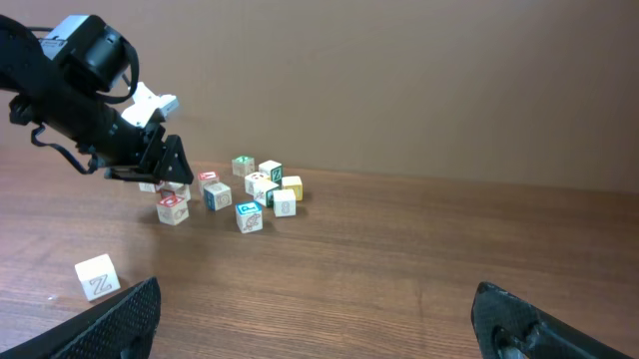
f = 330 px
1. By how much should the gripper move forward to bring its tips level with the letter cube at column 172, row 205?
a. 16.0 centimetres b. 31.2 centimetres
b
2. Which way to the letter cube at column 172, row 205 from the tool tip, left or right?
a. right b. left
b
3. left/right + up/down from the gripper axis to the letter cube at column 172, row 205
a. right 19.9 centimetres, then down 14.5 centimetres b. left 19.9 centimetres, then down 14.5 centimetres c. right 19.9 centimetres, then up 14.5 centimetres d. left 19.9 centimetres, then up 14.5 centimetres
b
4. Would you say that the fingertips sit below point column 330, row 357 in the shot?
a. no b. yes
a
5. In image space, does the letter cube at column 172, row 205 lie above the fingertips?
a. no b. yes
b
